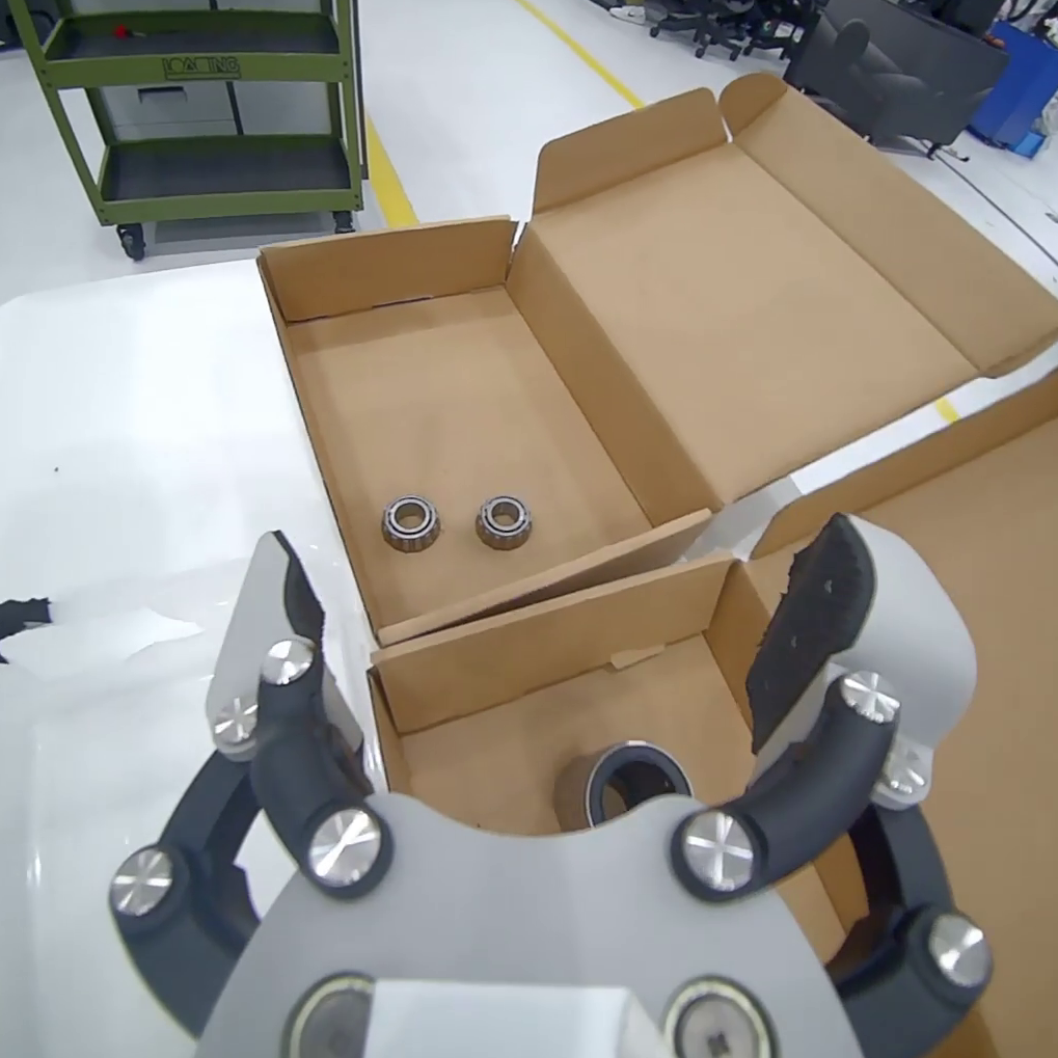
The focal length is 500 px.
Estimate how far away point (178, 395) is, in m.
0.36
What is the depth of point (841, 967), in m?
0.06
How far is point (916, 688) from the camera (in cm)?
7.7
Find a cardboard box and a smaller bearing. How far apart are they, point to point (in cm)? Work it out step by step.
Cardboard box: pixel (702, 309), depth: about 36.6 cm
Smaller bearing: pixel (504, 522), depth: about 34.4 cm
Difference in the image plane: about 21.4 cm
Depth difference = 36.6 - 34.4 = 2.2 cm
Total distance = sqrt(difference in the image plane^2 + depth difference^2) = sqrt(21.4^2 + 2.2^2) = 21.5 cm
